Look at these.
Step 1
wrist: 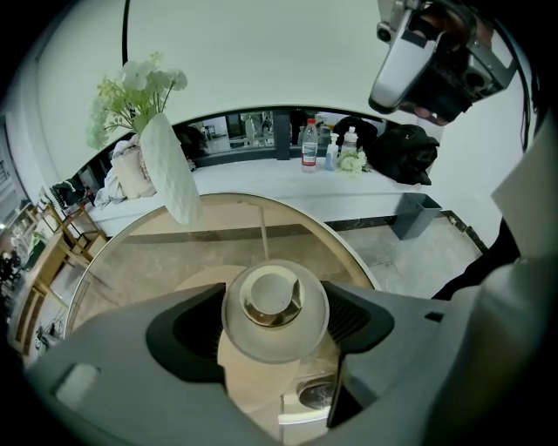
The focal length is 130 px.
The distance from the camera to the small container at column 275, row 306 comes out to 0.060 meters.
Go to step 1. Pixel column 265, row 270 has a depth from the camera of 0.071 meters.
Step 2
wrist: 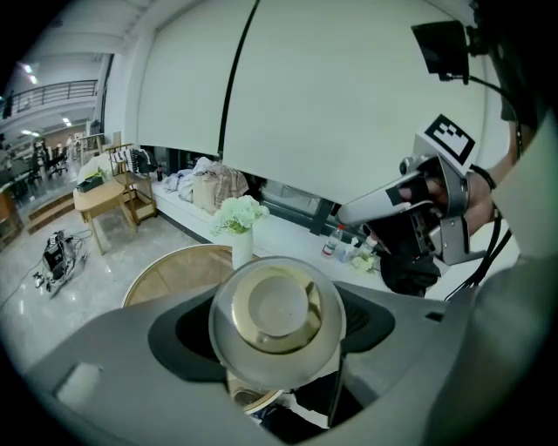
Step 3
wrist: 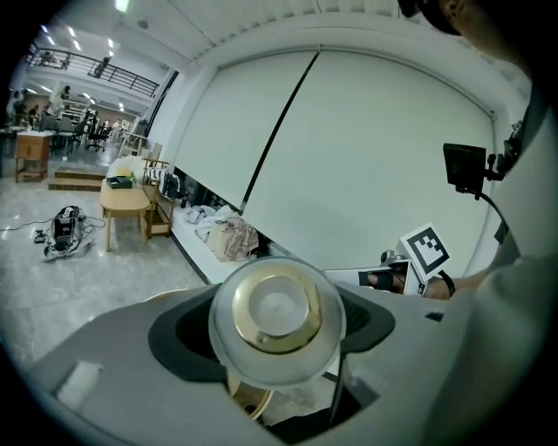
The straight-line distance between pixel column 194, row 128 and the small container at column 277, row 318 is 2.323 meters.
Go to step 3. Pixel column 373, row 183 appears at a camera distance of 0.687 meters.
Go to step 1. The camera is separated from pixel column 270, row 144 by 0.806 meters.
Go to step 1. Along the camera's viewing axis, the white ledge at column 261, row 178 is 0.558 meters out.
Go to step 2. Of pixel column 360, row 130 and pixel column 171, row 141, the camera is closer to pixel column 360, row 130.
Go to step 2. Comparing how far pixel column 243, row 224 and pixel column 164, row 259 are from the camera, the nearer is pixel column 243, row 224.
